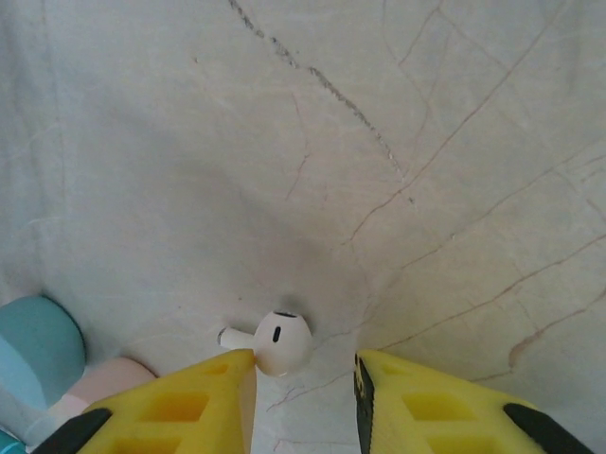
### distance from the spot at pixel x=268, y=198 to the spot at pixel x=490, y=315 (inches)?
2.0 in

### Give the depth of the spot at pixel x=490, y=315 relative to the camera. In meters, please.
0.071 m

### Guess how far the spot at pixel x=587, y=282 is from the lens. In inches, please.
2.4 in

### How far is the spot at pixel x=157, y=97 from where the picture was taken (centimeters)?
8.3 cm

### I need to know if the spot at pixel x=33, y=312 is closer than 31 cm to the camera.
Yes

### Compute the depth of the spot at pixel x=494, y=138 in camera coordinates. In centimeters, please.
5.6 cm

